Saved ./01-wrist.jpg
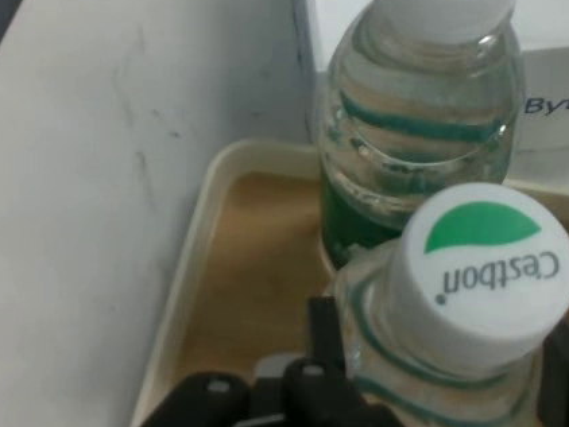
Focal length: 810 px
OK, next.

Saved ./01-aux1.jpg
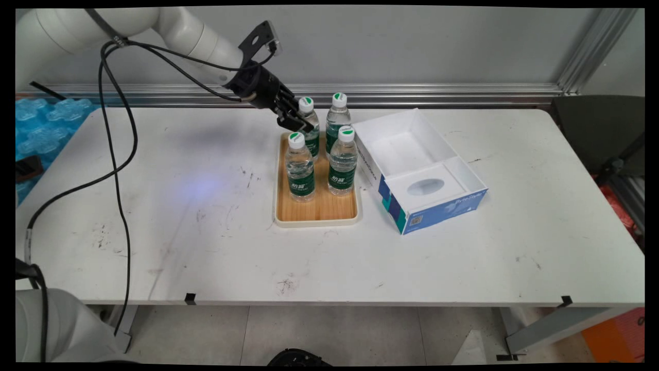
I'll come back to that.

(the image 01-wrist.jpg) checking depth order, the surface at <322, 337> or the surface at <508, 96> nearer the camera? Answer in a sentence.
It looks like the surface at <322, 337> is nearer.
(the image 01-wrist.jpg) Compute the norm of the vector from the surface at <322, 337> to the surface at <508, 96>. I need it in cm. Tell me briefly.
approx 9.5 cm
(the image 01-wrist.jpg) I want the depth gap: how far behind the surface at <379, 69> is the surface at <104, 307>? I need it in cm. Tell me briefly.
by 14.5 cm
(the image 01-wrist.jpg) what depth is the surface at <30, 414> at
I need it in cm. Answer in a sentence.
It's 33.2 cm away.
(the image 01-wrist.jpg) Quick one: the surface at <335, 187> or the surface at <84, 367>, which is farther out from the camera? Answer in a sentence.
It's the surface at <84, 367>.
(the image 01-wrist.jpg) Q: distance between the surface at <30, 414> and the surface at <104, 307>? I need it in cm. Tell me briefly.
Around 5.1 cm, point to point.
